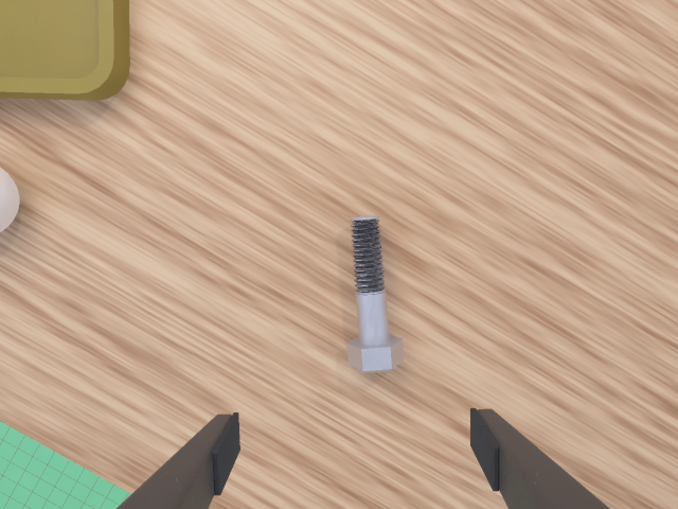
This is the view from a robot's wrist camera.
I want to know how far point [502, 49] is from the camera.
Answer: It's roughly 27.4 centimetres from the lens.
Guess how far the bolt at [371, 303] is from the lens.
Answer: Roughly 26.9 centimetres from the viewpoint.
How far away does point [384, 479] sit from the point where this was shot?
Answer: Somewhere near 30.2 centimetres.
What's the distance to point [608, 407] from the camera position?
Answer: 29.5 centimetres.
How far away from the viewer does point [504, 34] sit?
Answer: Depth: 27.3 centimetres.
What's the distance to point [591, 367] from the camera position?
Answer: I'd say 29.3 centimetres.
